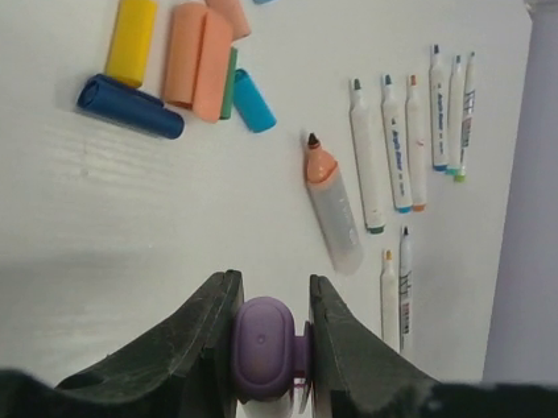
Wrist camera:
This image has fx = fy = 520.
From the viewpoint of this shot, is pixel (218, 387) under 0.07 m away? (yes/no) No.
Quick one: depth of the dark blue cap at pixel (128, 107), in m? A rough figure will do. 0.18 m.
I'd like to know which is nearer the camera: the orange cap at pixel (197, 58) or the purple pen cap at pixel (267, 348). The purple pen cap is closer.
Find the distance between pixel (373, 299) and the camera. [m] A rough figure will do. Around 0.40 m.
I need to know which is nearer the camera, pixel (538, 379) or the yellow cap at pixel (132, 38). Should be the yellow cap at pixel (132, 38).
